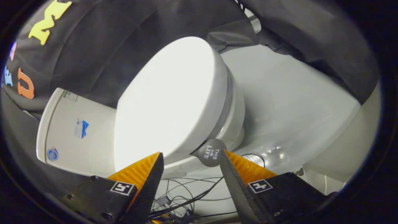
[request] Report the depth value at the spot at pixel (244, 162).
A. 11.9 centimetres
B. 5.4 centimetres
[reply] A
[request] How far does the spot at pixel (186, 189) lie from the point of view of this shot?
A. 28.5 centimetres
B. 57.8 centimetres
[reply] B
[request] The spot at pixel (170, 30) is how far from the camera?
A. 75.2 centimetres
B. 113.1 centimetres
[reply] A
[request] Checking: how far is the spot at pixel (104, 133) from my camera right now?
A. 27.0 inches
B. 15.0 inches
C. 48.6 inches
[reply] B
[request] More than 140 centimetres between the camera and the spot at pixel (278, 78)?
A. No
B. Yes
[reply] A
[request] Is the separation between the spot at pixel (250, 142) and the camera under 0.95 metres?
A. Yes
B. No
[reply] A
